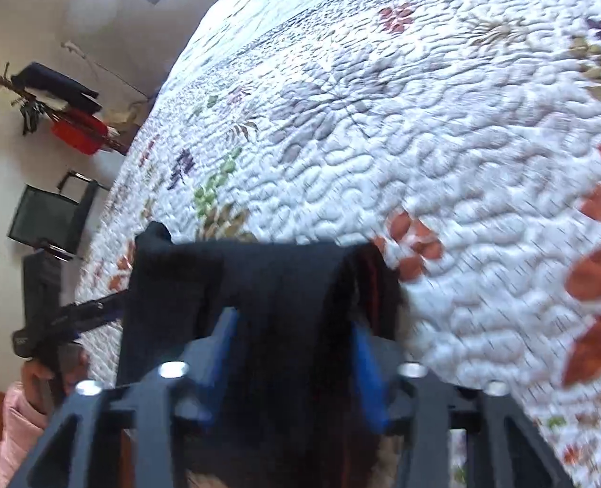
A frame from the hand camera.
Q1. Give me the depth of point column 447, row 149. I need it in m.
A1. About 0.171 metres from the camera.

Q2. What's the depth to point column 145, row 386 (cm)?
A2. Around 6.5 centimetres.

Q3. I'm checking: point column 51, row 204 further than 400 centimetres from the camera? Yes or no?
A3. no

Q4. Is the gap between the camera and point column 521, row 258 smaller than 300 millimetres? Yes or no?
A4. yes

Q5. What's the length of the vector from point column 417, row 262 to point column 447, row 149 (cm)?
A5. Around 8.0 centimetres, point to point.

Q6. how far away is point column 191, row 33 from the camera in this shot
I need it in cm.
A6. It's about 167.1 centimetres away.

